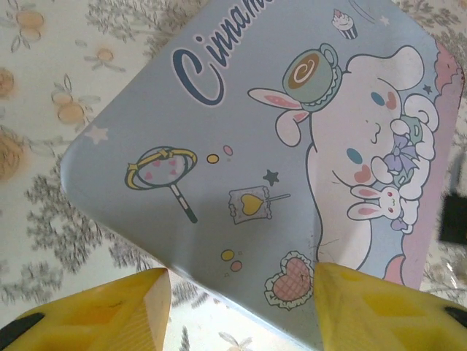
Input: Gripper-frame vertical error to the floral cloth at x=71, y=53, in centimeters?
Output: up by 6.5 cm
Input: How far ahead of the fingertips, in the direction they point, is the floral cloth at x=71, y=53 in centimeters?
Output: 10.8 cm
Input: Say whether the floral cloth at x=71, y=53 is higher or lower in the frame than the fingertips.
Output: higher
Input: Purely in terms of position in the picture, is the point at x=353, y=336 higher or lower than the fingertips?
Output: lower
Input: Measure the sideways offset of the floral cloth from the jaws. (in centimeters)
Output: left by 9.7 cm
